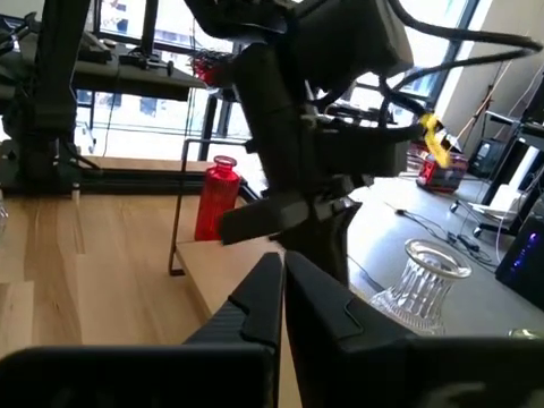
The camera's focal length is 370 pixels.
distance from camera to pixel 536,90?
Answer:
3.38 m.
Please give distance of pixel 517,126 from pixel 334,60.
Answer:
3.75 m.
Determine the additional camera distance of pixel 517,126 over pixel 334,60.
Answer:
3.06 m.
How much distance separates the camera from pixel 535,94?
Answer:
3.39 m.
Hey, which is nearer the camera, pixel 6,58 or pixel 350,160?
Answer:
Pixel 350,160.
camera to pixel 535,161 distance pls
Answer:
3.59 m.
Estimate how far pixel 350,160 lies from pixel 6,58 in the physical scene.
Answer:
1.07 m.
